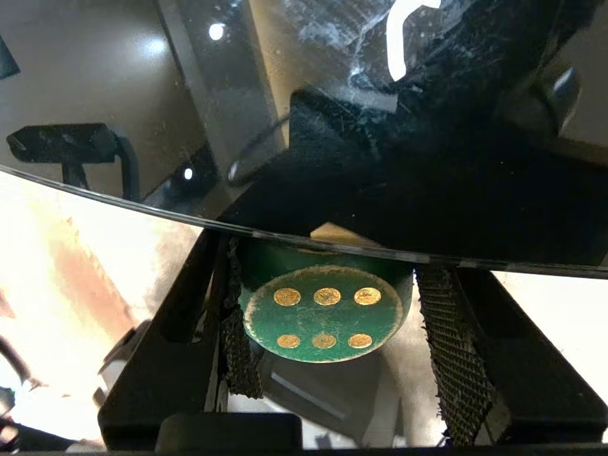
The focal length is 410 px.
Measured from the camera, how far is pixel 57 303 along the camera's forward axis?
91.0 cm

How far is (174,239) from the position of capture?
0.681 m

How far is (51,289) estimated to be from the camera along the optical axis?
2.896ft

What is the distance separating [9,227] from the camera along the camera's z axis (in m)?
0.802

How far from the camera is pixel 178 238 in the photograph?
676mm

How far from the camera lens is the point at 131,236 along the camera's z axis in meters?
0.714

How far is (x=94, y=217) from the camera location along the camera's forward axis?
0.714 metres

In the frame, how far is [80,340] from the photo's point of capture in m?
0.972

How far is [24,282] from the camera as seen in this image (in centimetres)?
90.5
